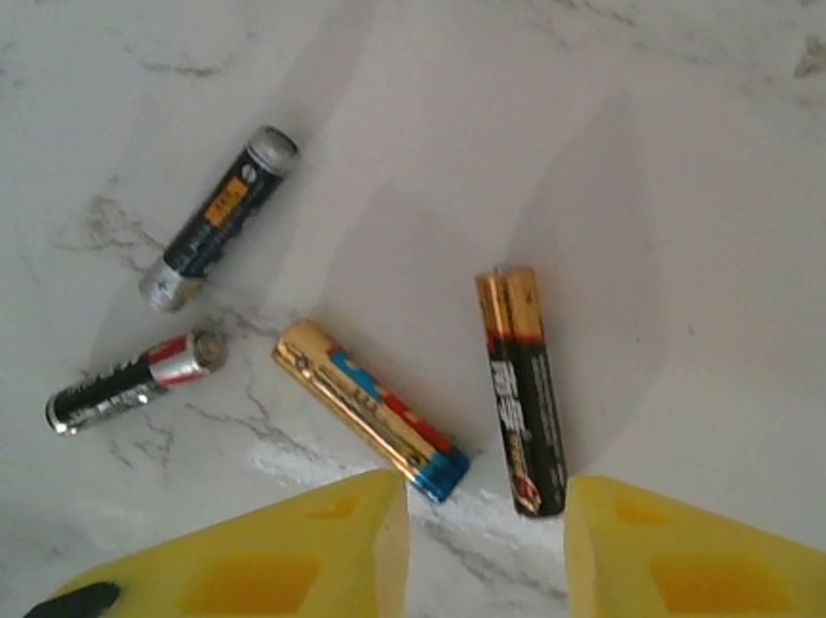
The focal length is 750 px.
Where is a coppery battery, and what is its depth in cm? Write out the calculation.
Pixel: (511, 309)
Edge pixels: (504, 271), (545, 517)
Size in pixels = sqrt((545 - 504)**2 + (517 - 271)**2) = 249 px
Actual size ~ 4.3 cm
Distance = focal length * actual size / size in pixels = 750 * 4.3 / 249 = 13.0 cm
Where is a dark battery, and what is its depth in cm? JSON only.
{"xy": [265, 162], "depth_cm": 13.6}
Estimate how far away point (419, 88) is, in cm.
13.5
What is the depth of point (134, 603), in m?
0.060
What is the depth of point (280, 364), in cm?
14.2
